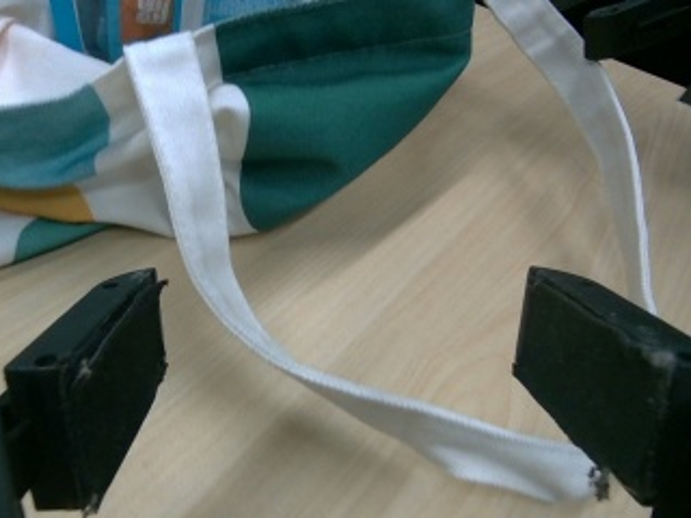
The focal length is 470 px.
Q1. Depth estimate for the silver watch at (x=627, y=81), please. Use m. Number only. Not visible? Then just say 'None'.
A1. None

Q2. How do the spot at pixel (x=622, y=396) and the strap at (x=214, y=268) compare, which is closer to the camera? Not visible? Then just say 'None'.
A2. spot at pixel (x=622, y=396)

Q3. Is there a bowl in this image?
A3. no

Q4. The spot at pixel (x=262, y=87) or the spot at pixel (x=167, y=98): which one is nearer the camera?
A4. spot at pixel (x=167, y=98)

